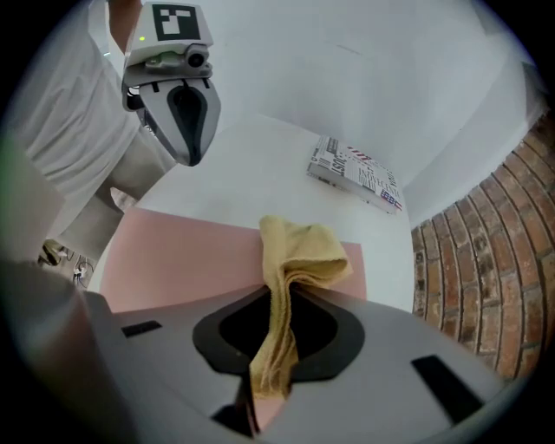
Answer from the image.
**I'd like the distance from the camera to the spot at [200, 273]. Measure in millimeters.**
about 111 mm

**The yellow cloth at [298, 252] and the spot at [188, 196]: which of them is farther from the lens?**
the spot at [188, 196]

**Checking: how far is the spot at [200, 273] from the yellow cloth at [298, 252] (millimeters)?**
about 97 mm

